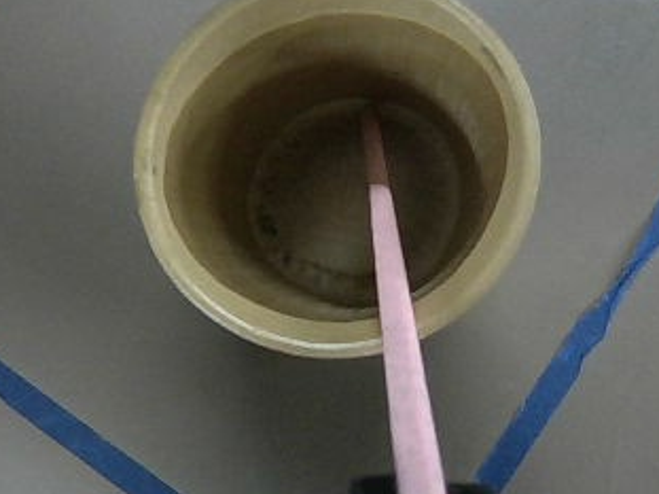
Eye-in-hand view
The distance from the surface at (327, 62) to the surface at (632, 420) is 6.3 inches.
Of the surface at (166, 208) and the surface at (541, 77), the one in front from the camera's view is the surface at (166, 208).
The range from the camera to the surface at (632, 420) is 12.5 inches.
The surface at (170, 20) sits 13.2 inches from the camera.
